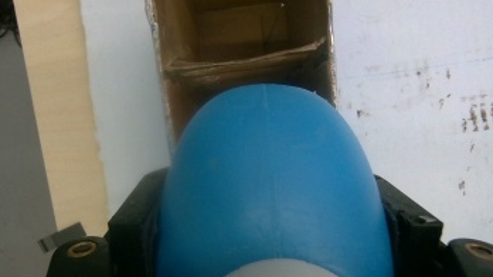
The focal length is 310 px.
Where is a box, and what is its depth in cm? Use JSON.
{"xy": [233, 43], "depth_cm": 33.8}
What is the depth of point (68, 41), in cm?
37.1
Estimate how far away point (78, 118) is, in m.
0.382
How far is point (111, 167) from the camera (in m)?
0.376
